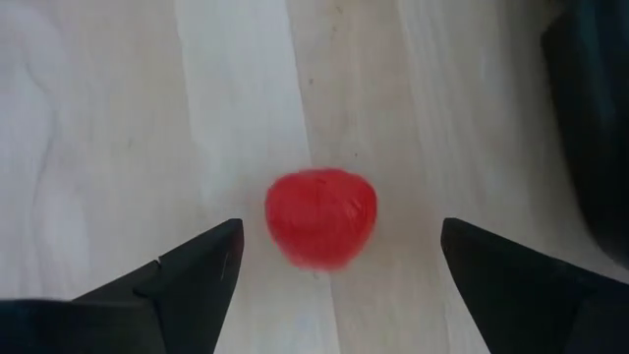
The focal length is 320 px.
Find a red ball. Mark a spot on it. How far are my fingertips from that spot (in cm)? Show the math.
Where the fingertips would meet: at (346, 235), depth ≈ 11.0 cm
Red ball: at (321, 201), depth ≈ 10.3 cm
Forward = object depth - fingertip depth = 10.3 - 11.0 = -0.7 cm
Right of the fingertips ≈ -0.9 cm
Down from the fingertips ≈ -1.2 cm
Straight-line distance = sqrt(forward^2 + right^2 + down^2) = sqrt((-0.7)^2 + (-0.9)^2 + (-1.2)^2) = 1.7 cm
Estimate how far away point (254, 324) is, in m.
0.128
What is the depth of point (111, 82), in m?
0.131
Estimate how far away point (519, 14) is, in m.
0.141
